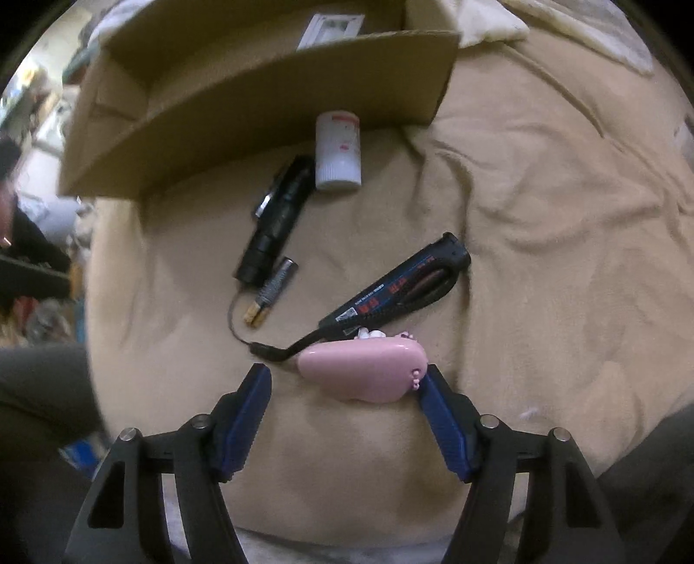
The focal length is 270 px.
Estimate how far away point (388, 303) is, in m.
0.122
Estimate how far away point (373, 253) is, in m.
0.139
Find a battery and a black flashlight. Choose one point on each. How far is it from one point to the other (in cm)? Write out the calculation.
Battery: pixel (271, 295), depth ≈ 14.5 cm
Black flashlight: pixel (279, 217), depth ≈ 14.8 cm
Difference across the image ≈ 4.6 cm
Depth difference = 14.8 − 14.5 = 0.3 cm
Straight-line distance = √(difference across the image² + depth difference²) = √(4.6² + 0.3²) = 4.6 cm
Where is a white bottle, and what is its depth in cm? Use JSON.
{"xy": [338, 151], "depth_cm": 13.6}
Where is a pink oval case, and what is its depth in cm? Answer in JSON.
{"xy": [364, 369], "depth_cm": 10.2}
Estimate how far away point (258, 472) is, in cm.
13.2
